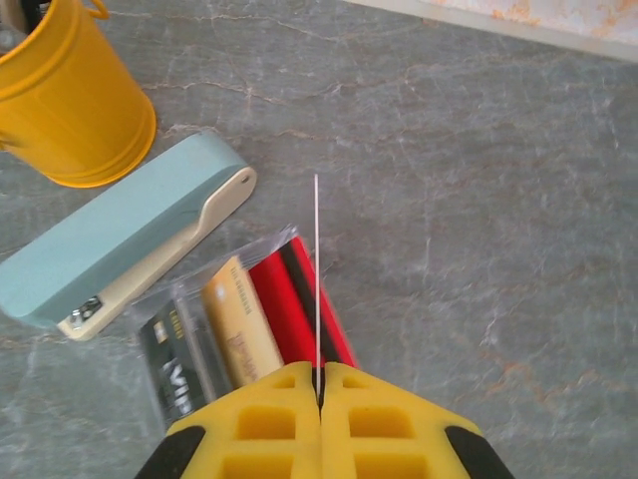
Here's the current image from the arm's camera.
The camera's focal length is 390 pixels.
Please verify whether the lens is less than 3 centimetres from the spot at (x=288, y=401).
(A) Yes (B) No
(B)
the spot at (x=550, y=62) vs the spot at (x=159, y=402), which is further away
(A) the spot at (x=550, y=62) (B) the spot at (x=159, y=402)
(A)
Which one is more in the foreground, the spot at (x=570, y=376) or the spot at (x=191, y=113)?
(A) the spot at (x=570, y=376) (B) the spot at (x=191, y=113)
(A)
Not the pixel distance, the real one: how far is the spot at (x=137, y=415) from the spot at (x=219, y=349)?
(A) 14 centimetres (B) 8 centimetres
(B)
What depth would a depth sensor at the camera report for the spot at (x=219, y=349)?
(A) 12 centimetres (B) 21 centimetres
(B)
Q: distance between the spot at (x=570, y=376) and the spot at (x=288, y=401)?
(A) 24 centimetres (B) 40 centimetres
(A)
